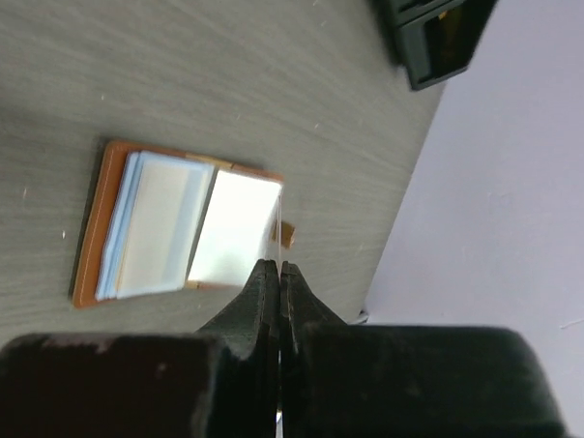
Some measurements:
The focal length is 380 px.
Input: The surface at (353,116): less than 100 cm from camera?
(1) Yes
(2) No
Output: 1
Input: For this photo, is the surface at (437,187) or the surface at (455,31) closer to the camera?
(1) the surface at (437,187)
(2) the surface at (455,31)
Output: 2
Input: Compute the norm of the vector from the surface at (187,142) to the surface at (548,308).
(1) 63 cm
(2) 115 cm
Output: 1
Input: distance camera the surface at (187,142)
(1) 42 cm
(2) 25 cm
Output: 2
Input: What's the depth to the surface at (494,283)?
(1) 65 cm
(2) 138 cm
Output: 1
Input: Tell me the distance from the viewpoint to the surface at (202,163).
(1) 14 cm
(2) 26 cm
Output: 2
